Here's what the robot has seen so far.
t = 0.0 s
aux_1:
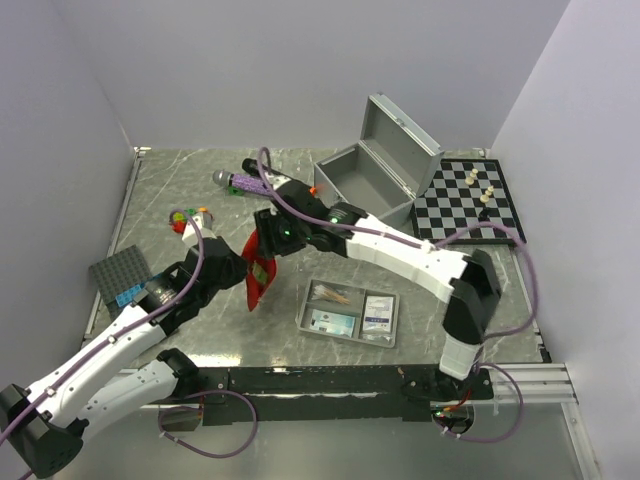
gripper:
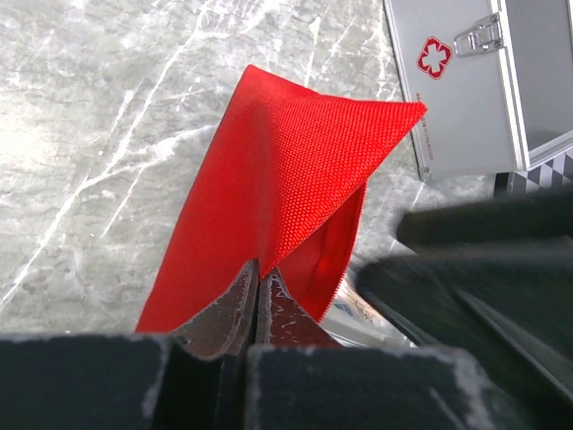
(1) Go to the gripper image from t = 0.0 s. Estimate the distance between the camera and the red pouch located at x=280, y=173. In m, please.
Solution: The red pouch located at x=280, y=173 has a depth from the camera of 0.147 m.
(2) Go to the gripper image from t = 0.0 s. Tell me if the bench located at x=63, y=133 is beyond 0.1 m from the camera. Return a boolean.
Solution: true
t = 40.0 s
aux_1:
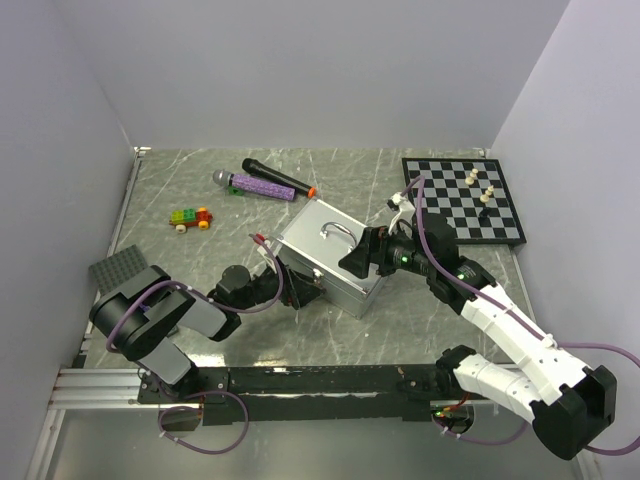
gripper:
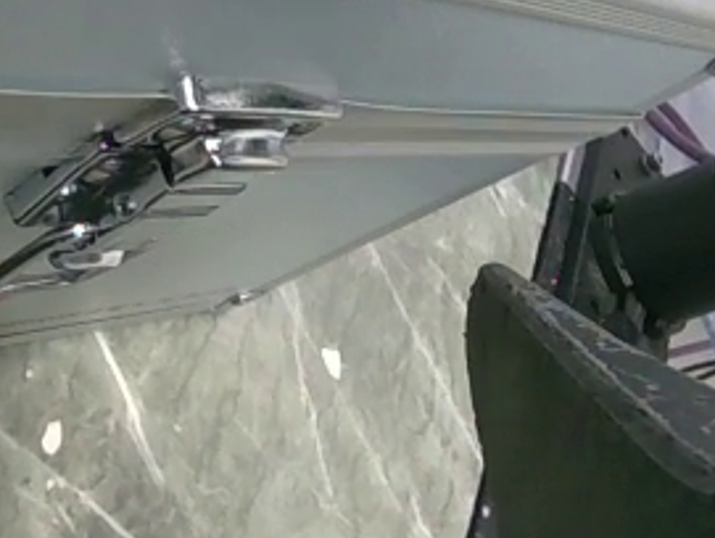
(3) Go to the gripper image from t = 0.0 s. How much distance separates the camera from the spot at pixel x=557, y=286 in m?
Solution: In camera coordinates, the spot at pixel x=557, y=286 has a depth of 0.097 m.
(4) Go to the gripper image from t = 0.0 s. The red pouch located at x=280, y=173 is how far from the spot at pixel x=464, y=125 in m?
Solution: The Euclidean distance from the spot at pixel x=464, y=125 to the red pouch located at x=280, y=173 measures 0.312 m.
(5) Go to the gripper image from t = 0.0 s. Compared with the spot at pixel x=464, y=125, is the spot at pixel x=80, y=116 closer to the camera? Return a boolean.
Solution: true
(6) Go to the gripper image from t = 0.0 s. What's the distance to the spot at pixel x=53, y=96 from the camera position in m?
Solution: Seen from the camera, the spot at pixel x=53, y=96 lies at a depth of 0.253 m.
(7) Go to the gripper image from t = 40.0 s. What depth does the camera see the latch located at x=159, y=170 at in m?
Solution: The camera sees the latch located at x=159, y=170 at a depth of 0.122 m.
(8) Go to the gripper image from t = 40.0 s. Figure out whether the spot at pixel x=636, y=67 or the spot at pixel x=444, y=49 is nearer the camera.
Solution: The nearer to the camera, of the spot at pixel x=444, y=49 and the spot at pixel x=636, y=67, is the spot at pixel x=444, y=49.
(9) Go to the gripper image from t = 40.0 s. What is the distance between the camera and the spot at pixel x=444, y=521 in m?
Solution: The camera's distance to the spot at pixel x=444, y=521 comes out to 0.338 m.
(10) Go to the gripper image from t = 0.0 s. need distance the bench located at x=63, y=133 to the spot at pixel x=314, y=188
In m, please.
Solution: The direct distance between the bench located at x=63, y=133 and the spot at pixel x=314, y=188 works out to 0.202 m.
